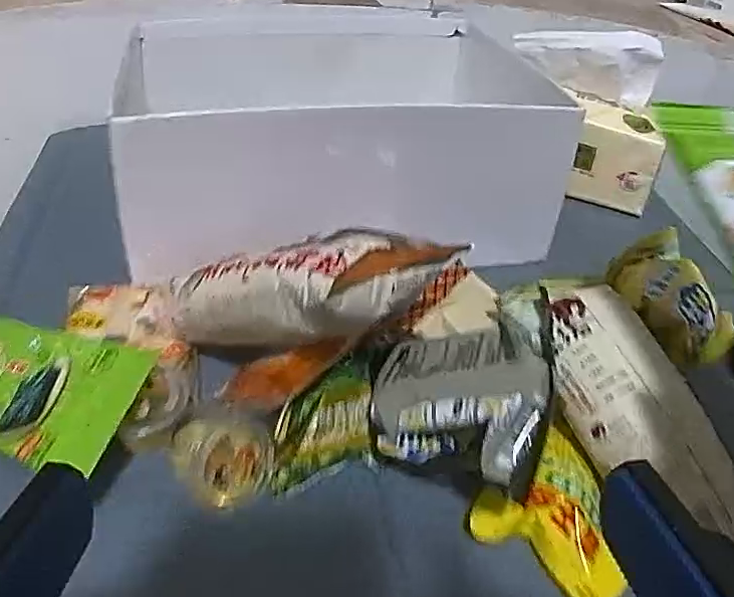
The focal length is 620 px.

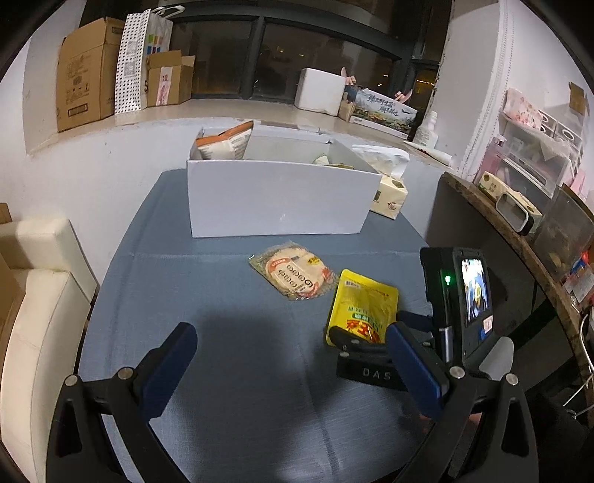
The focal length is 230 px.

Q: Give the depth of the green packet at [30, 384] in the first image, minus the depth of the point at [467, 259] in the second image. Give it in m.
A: 0.128 m.
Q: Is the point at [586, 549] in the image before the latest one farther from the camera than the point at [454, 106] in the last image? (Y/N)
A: N.
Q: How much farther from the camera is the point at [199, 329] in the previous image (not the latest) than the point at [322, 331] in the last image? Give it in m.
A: 0.046 m.
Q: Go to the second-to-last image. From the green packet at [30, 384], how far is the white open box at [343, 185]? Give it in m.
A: About 0.203 m.
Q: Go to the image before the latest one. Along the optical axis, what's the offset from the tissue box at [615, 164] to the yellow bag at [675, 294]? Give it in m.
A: About -0.172 m.
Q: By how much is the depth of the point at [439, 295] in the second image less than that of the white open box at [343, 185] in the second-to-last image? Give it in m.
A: 0.224 m.
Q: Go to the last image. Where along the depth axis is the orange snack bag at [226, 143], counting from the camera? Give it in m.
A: About 0.247 m.
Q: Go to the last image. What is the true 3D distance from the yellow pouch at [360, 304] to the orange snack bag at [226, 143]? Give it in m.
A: About 0.258 m.
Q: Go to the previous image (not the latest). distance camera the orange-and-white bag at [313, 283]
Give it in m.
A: About 0.233 m.
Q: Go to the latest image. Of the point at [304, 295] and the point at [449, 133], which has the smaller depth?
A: The point at [304, 295].
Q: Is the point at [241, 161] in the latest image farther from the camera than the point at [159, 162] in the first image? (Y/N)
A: N.
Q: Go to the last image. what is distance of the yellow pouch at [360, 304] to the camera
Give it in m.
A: About 0.268 m.
